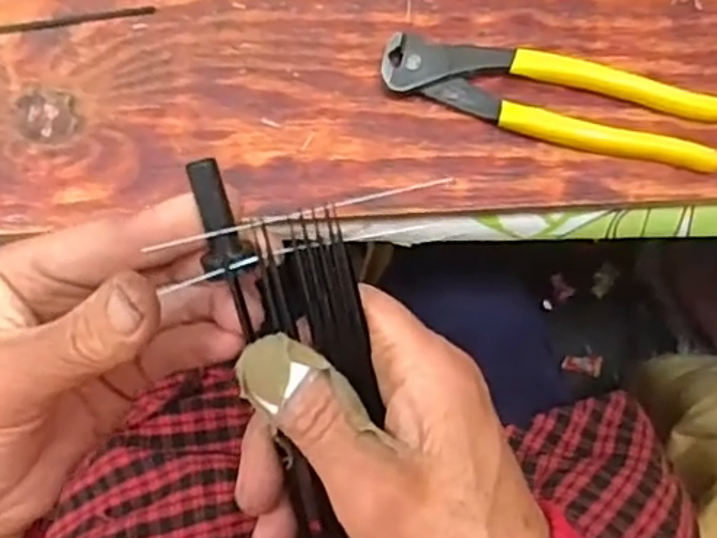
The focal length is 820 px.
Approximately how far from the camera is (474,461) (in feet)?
0.811

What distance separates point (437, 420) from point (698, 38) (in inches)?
10.66

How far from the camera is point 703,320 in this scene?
1.096 meters

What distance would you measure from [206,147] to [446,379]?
20.1cm

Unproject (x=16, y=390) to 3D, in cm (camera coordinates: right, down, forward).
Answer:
(-10.3, 3.7, 25.1)

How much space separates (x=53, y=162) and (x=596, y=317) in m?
0.904

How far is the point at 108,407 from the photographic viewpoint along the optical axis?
30.8 cm

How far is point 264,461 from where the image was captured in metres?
0.268

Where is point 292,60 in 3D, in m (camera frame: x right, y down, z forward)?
(-0.032, -0.104, 0.407)

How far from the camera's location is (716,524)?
0.649 m

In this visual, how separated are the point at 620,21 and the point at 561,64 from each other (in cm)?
4.4

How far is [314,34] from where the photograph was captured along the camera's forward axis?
409 millimetres

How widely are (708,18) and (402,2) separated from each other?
155 mm

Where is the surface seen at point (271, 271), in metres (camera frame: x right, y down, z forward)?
(-0.027, 0.001, 0.263)

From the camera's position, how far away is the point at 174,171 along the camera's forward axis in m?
0.399

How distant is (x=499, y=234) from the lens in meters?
0.422

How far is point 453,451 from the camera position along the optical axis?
0.810ft
